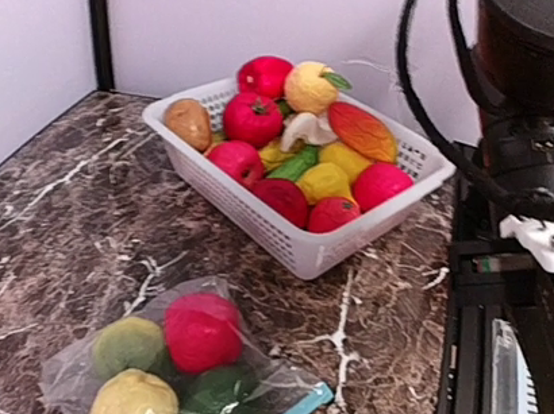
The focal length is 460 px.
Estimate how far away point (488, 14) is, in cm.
13.2
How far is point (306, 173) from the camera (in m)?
0.56
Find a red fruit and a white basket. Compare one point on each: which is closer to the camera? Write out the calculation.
Red fruit: at (202, 322), depth ≈ 37.7 cm
White basket: at (306, 252), depth ≈ 46.2 cm
Depths: 37.7 < 46.2
Answer: red fruit
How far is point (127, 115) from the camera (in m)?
0.75
